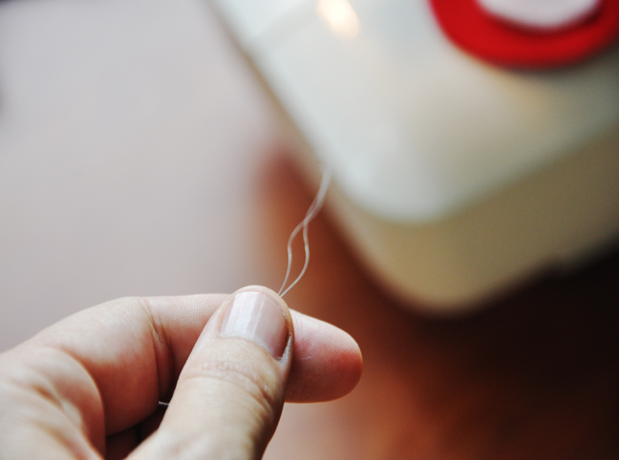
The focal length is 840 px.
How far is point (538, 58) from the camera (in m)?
0.15
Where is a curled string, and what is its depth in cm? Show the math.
Pixel: (304, 226)
Opposite edges: (282, 296), (328, 169)
Size in the image = √((328 − 282)² + (296 − 169)²) = 135 px
Physical size ≈ 2.8 cm
Depth = focal length × physical size / size in the image = 840 × 2.8 / 135 = 17.4 cm
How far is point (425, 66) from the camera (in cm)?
15.0
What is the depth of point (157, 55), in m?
0.23
